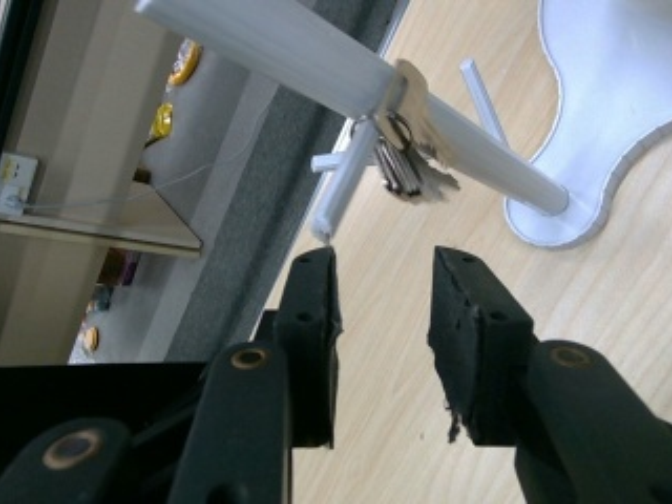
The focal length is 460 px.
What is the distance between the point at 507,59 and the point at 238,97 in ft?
5.082

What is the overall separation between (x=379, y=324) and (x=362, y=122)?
0.250 meters

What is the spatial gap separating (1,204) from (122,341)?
1.002m

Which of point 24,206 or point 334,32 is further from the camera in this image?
point 24,206

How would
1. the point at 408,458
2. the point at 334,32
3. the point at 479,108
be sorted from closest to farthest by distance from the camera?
1. the point at 334,32
2. the point at 479,108
3. the point at 408,458

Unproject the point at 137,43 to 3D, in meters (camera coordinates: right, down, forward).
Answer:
(-0.537, -0.567, 1.235)

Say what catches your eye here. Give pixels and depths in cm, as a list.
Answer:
- thin peg (345, 190): 11.8 cm
- post (345, 80): 12.3 cm

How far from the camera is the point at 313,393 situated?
0.076 metres

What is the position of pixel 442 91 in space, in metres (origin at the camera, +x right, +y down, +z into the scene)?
(0.081, -0.122, 0.344)

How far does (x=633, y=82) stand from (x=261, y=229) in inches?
52.87

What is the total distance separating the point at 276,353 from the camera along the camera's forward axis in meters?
0.073

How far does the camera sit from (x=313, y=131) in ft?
4.606

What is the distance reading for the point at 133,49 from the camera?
48.85 inches

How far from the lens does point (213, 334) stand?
1.640 meters

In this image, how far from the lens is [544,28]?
0.276m

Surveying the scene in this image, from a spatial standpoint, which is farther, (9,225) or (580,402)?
(9,225)

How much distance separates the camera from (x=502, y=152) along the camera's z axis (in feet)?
0.630

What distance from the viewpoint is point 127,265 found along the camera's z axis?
2.192 meters
